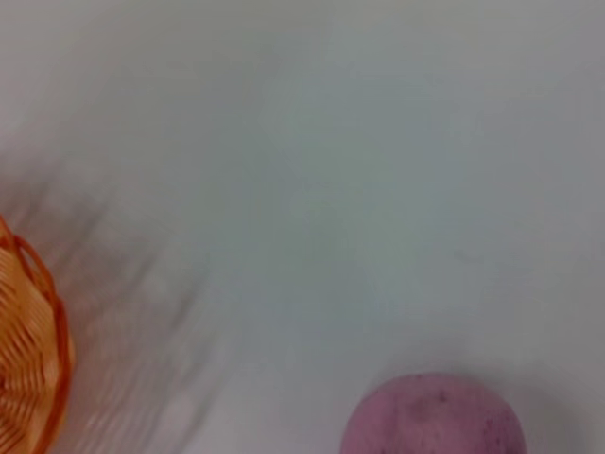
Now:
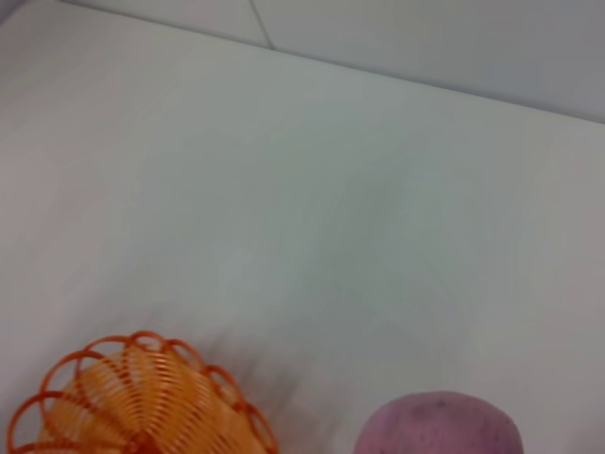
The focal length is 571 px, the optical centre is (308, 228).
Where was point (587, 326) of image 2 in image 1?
[450, 144]
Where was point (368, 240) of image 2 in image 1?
[201, 43]
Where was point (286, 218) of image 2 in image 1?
[94, 12]
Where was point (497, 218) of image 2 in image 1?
[360, 17]
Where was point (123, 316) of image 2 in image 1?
out of view
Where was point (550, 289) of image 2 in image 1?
[413, 103]
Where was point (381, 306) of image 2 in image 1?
[215, 125]
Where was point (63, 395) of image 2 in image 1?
out of view
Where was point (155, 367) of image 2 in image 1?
out of view
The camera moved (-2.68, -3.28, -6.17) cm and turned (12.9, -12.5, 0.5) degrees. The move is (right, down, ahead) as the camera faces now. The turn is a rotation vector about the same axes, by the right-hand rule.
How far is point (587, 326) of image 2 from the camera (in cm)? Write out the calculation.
Match in image 1: (450, 144)
Lens distortion: small
Corrected for the turn = (450, 144) rotated by (-12.9, 12.5, -0.5) degrees = (591, 270)
Shift in y = 270 - 326 = -56 px
Pixels from centre = 270 - 228 = 42 px
Depth = (focal length * move down - pixels from centre * move ahead) / shift = (571 * (-3.28) - 42 * (-6.17)) / (-56) = (-1872.88 - (-259.14)) / (-56) = -1613.74 / (-56) = 28.8 cm
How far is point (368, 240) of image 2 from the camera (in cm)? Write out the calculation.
Match in image 1: (201, 43)
Lens distortion: small
Corrected for the turn = (201, 43) rotated by (-12.9, 12.5, -0.5) degrees = (328, 180)
Shift in y = 180 - 240 = -60 px
Pixels from centre = 180 - 228 = -48 px
Depth = (focal length * move down - pixels from centre * move ahead) / shift = (571 * (-3.28) - (-48) * (-6.17)) / (-60) = (-1872.88 - 296.16) / (-60) = -2169.04 / (-60) = 36.2 cm
